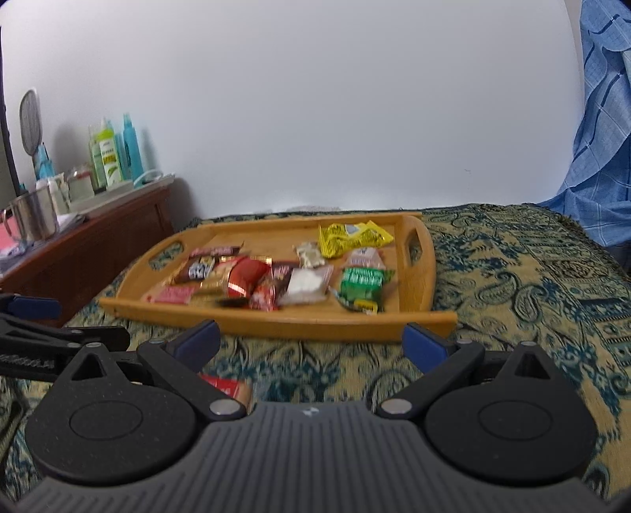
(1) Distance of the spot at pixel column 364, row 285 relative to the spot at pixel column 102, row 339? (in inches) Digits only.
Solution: 7.9
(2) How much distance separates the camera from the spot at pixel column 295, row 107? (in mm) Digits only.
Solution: 573
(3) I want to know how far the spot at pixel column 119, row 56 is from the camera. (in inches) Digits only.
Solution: 22.6
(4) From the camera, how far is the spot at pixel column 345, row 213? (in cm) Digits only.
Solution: 57.1
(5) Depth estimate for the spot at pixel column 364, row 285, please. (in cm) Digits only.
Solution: 23.8
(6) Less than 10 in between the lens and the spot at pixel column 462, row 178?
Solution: no
